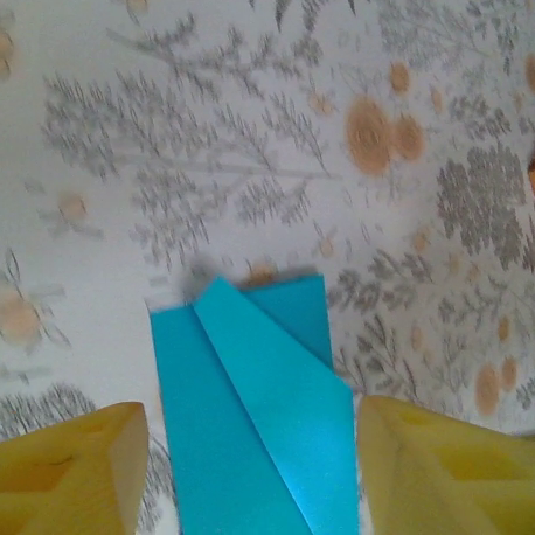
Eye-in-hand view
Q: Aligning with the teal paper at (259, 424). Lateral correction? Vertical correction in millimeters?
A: right 5 mm / down 84 mm
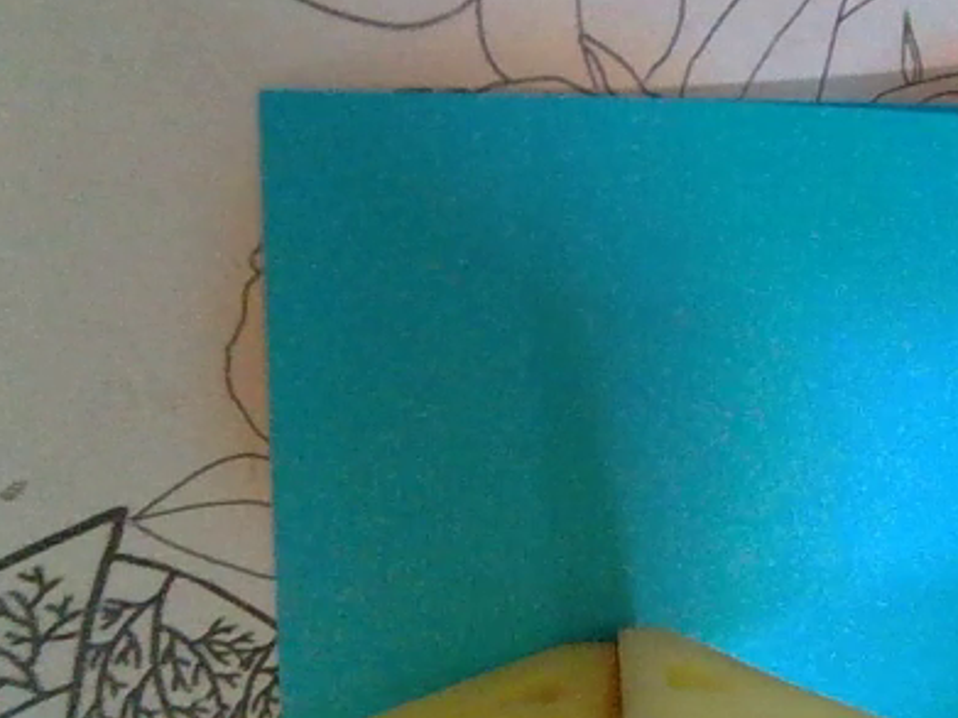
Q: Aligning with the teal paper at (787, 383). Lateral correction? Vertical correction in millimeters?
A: right 15 mm / up 31 mm
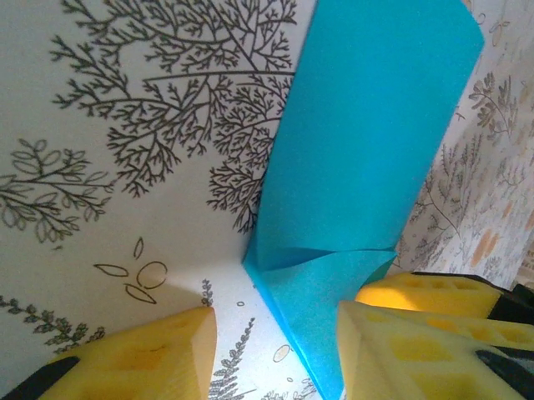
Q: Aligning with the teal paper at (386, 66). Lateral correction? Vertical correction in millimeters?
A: right 36 mm / up 65 mm
